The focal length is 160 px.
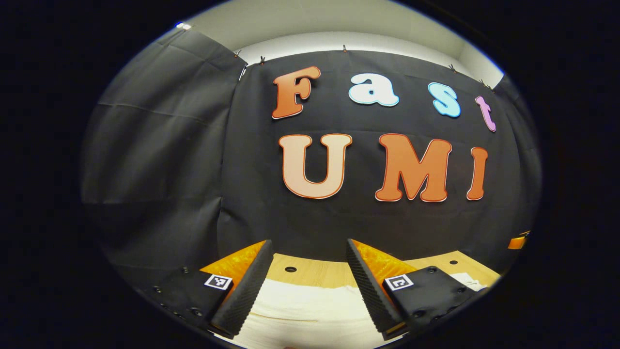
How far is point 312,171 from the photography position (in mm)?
732

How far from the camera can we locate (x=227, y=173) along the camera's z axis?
30.59 inches

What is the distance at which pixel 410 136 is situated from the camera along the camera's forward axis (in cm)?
56.7

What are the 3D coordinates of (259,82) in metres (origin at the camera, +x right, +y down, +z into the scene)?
(-0.320, -0.687, 0.778)

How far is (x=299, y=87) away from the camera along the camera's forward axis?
0.71m

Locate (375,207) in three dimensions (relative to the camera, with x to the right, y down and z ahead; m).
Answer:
(0.303, 0.154, 0.653)

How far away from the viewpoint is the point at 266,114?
79.8 centimetres

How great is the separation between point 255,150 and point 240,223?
484 millimetres

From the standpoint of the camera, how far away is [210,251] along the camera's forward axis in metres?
0.64

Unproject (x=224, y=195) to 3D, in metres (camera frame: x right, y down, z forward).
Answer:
(-0.481, 0.111, 0.774)

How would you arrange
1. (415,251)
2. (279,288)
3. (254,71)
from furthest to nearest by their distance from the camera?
1. (254,71)
2. (415,251)
3. (279,288)

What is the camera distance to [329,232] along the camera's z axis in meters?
0.73

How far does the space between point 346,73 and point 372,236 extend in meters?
0.96

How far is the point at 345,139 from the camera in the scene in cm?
66.1

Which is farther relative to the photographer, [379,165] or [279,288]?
[379,165]

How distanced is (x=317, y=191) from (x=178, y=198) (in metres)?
0.68

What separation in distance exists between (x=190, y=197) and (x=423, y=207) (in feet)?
3.67

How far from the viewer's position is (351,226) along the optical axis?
694 mm

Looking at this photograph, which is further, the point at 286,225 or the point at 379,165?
the point at 286,225

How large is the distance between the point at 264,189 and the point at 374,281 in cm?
79.4

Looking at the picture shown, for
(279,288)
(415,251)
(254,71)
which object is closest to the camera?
(279,288)

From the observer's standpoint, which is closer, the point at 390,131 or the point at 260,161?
the point at 390,131

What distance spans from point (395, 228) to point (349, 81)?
0.86 metres
